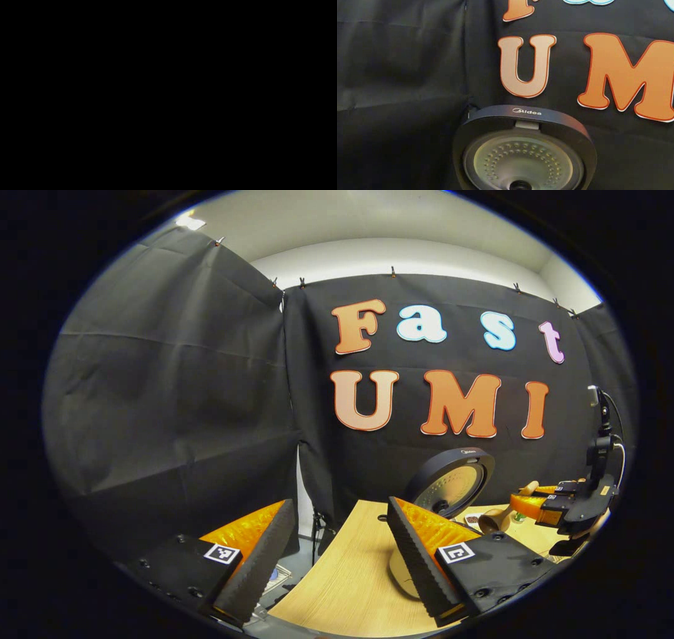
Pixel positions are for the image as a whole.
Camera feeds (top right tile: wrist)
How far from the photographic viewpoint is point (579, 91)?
27.37 inches

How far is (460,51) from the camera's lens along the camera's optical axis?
1.106 metres

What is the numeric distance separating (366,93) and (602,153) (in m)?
0.971

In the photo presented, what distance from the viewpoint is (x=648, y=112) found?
20.92 inches

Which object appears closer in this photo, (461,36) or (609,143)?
(609,143)

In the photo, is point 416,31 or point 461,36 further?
point 461,36

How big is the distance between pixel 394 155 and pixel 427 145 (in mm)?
198

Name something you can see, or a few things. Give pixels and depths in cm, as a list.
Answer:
- rice cooker (525, 162): 29.1 cm

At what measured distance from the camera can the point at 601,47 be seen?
63.6 cm

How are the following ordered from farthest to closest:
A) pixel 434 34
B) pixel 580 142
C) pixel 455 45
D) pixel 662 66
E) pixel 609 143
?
pixel 455 45 → pixel 434 34 → pixel 609 143 → pixel 662 66 → pixel 580 142

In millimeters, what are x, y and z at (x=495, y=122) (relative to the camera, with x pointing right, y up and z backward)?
(-13, -41, -251)

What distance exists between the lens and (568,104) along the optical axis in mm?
727

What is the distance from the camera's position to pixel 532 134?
25.2cm

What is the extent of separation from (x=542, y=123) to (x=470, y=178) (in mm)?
190

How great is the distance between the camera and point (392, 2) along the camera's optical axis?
0.700 m

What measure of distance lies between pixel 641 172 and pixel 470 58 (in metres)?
1.055

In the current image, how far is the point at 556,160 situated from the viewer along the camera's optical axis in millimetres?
271

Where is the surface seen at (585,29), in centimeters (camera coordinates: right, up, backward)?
(30.4, 30.0, -67.6)
